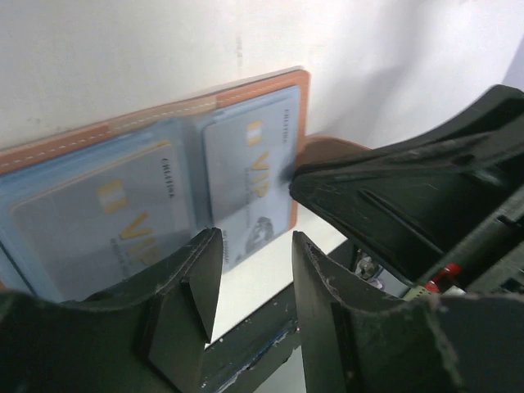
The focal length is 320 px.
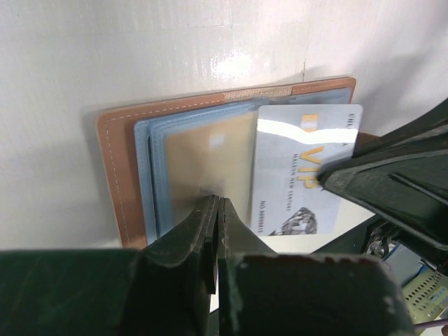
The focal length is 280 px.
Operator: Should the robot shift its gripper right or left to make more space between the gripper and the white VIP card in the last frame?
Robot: Left
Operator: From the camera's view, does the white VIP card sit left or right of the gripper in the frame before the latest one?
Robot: Left
